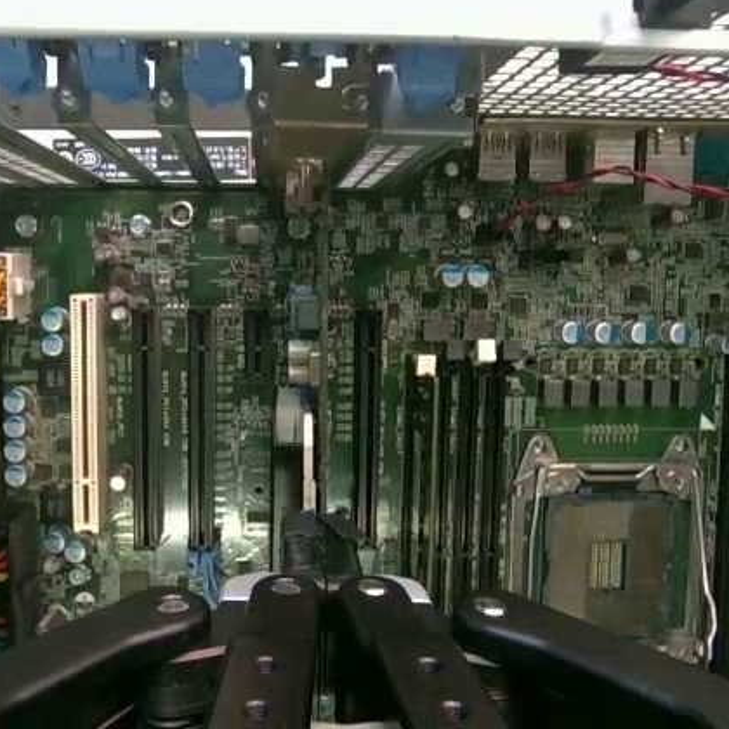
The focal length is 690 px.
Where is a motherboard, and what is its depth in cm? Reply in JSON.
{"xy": [469, 377], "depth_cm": 25.6}
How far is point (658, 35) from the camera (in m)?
0.10
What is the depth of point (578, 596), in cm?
26.4
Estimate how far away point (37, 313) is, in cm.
25.2
